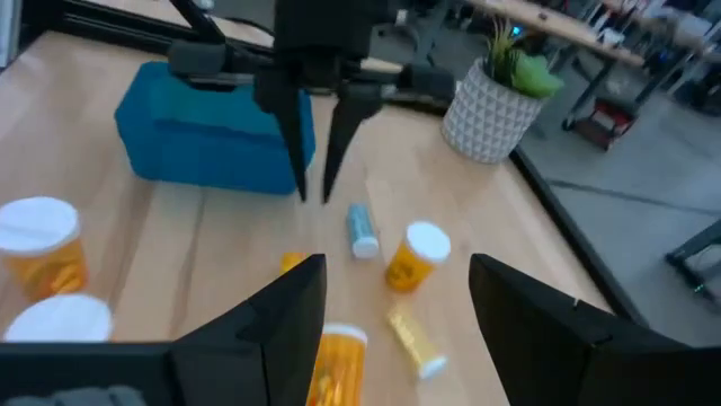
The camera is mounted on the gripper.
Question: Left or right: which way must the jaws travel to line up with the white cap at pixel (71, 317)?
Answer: For alignment with the white cap at pixel (71, 317), the direction of travel is left.

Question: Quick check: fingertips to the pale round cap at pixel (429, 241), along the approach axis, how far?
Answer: Depth-wise, along the approach, the pale round cap at pixel (429, 241) lies in front of the fingers by 20.9 cm.

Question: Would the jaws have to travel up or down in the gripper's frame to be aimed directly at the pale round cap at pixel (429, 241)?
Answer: To aim directly at the pale round cap at pixel (429, 241), the end effector must shift, in its own frame, down.

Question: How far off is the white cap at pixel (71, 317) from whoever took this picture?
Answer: The white cap at pixel (71, 317) has a depth from the camera of 20.1 cm.

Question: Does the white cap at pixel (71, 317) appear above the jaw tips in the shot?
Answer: No.

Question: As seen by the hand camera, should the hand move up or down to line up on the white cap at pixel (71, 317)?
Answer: The gripper, to aim squarely at the white cap at pixel (71, 317), must move in the image down.

